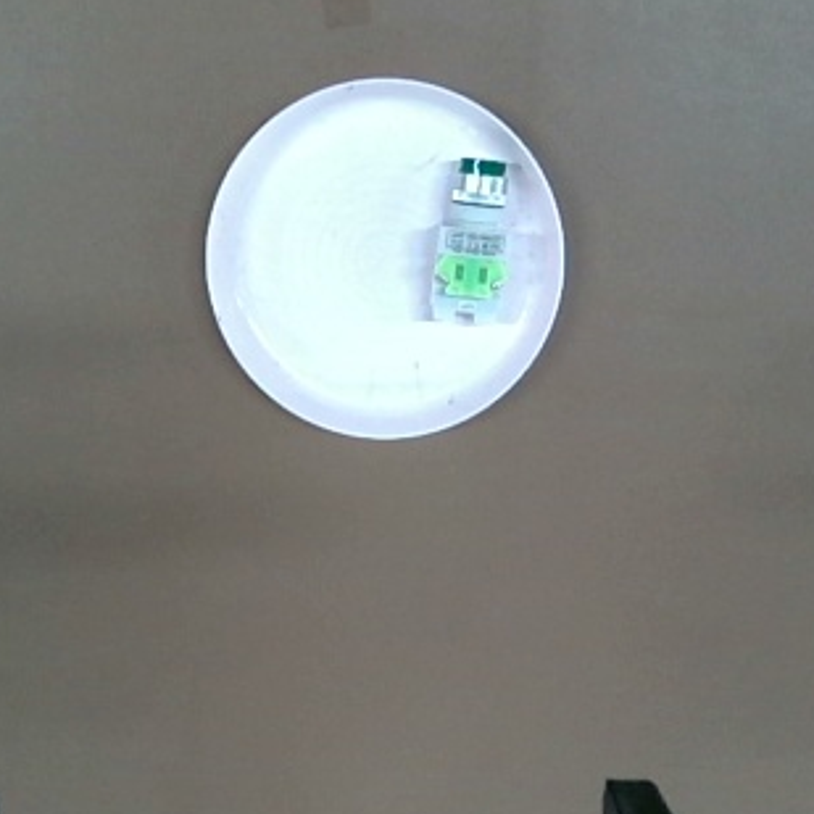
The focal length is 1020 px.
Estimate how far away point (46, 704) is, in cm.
61.0
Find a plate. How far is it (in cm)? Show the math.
Pixel: (314, 309)
Endpoints: (385, 80), (385, 441)
Span in the image = 441 - 80 = 361 px
Physical span ~ 18.7 cm
Distance = focal length * physical span / span in the image = 1020 * 18.7 / 361 = 52.8 cm
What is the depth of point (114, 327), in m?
0.55
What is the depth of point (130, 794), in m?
0.62
